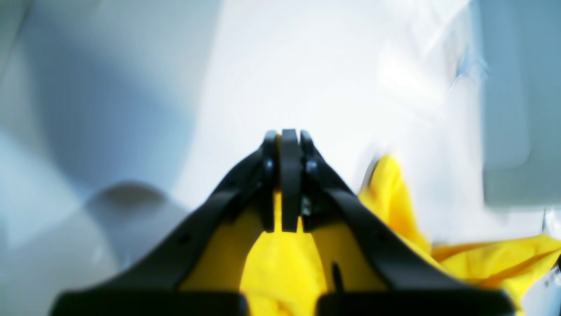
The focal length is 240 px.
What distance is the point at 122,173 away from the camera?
245 millimetres

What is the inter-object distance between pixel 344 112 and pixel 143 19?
0.308 meters

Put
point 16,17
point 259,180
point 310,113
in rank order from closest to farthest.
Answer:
point 259,180
point 16,17
point 310,113

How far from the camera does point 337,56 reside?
41.9cm

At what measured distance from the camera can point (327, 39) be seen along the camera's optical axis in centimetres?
41.4

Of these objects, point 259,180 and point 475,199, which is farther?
point 475,199

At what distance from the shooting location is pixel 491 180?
57.6 centimetres

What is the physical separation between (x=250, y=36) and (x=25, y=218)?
32.5 cm

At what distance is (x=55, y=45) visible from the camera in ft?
0.780

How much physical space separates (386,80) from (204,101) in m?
0.359

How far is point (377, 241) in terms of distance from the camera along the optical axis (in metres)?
0.062

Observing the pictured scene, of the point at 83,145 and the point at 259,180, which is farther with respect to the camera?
the point at 83,145

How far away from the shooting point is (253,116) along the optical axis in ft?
1.068

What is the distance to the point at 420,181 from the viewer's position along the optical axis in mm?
461

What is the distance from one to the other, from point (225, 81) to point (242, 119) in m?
0.054

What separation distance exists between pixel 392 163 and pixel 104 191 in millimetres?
415

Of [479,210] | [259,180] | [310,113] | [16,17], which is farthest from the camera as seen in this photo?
[479,210]

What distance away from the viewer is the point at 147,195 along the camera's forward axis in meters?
0.252

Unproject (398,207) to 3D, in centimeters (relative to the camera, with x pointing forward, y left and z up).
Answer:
(41.4, -19.6, -8.2)

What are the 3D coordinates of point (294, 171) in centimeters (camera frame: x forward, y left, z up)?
(9.3, -0.4, -0.4)

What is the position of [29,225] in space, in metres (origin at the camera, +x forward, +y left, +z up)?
(0.206, 0.226, -0.057)

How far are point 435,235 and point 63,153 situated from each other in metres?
0.571

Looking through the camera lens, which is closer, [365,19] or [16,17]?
[16,17]
